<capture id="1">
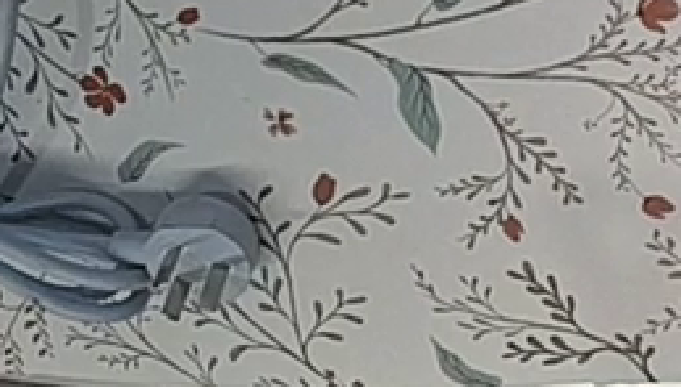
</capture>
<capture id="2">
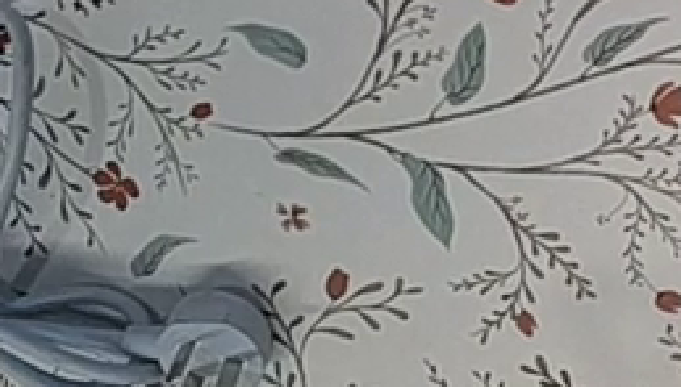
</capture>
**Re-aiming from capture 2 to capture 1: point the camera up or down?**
Down.

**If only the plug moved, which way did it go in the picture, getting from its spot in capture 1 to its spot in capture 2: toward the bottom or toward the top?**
Toward the bottom.

